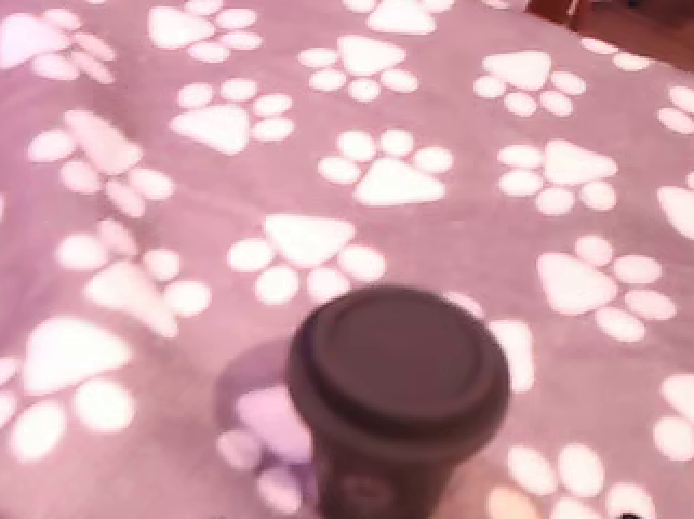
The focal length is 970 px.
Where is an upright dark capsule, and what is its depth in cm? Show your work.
Pixel: (398, 409)
Opposite edges: (294, 337), (459, 466)
Size in pixels = sqrt((459 - 294)**2 + (466 - 337)**2) = 209 px
Physical size ~ 3.3 cm
Depth = focal length * physical size / size in pixels = 970 * 3.3 / 209 = 15.3 cm
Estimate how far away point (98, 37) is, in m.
0.264
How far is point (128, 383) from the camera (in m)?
0.183
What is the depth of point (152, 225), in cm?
22.4
